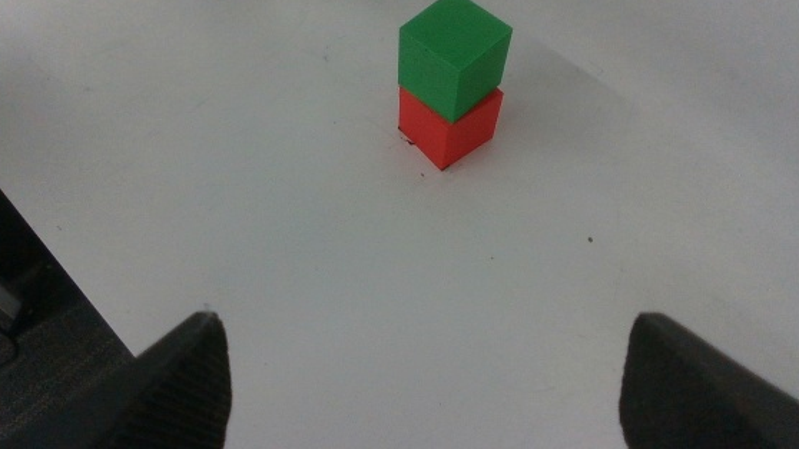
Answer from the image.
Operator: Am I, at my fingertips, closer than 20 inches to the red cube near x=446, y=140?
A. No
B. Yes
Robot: B
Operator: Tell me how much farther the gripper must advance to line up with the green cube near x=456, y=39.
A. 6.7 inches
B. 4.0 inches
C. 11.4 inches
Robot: C
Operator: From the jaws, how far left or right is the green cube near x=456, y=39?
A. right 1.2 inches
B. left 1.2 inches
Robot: A
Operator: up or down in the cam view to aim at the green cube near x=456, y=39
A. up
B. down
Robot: A
